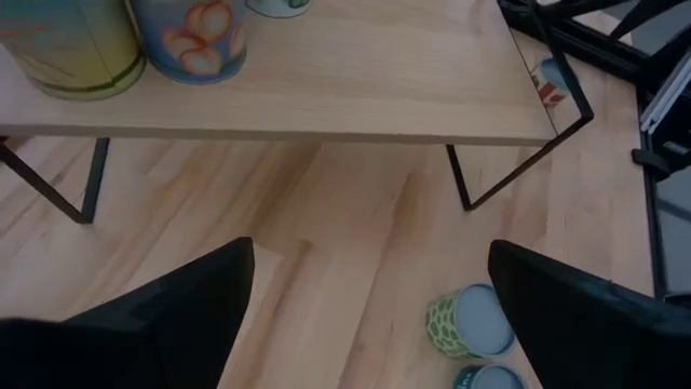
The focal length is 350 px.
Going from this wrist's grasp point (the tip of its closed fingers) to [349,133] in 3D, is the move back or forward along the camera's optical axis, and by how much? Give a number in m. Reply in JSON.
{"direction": "forward", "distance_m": 0.139}

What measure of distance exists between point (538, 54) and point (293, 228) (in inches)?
20.54

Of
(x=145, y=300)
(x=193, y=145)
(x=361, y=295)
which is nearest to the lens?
(x=145, y=300)

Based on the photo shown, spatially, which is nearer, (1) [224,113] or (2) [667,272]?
(1) [224,113]

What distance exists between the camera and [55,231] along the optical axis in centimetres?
31.2

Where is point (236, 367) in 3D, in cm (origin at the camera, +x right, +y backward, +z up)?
(-9.4, -29.6, -14.5)

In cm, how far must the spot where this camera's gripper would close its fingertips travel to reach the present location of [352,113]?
16.7

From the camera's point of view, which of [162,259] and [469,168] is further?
[469,168]

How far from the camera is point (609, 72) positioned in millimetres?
612

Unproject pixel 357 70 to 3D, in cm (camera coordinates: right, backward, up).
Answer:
(0.8, -27.7, 10.0)

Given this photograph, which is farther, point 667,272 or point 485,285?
point 667,272

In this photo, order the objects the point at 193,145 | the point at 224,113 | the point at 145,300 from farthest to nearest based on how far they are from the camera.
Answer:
the point at 193,145
the point at 224,113
the point at 145,300

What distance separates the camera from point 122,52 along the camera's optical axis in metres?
0.206

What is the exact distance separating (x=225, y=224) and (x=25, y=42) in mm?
206

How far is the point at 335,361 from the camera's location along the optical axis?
1.034 feet

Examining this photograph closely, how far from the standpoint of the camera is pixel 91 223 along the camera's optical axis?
12.63 inches

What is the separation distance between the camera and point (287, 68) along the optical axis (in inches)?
10.30

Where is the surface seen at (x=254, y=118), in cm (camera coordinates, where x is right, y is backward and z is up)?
(-6.3, -23.6, 5.4)

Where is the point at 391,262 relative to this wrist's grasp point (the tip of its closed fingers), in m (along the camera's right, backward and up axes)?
(0.036, -0.260, -0.049)

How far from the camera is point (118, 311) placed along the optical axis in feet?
0.196

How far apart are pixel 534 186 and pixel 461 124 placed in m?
0.249

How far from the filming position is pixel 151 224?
1.093 feet

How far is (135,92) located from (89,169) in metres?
0.173

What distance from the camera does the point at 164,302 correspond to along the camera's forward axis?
0.208 ft

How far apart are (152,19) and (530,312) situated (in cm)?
23.2

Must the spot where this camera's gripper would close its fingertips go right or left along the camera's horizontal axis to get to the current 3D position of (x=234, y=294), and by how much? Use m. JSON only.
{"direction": "left", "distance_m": 0.039}

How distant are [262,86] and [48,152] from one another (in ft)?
0.841
